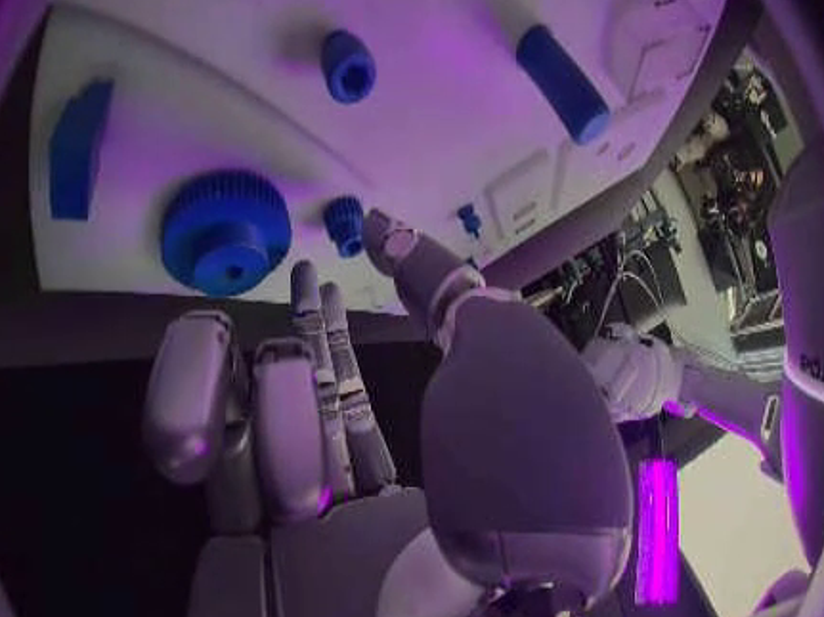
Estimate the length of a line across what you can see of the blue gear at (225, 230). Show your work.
Actual size ~ 4.7 cm
Endpoints: (225, 170), (225, 295)
Size in the image = 295 - 170 = 125 px
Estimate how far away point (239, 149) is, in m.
0.074
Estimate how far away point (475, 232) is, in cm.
19.2
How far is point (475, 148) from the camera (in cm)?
12.8
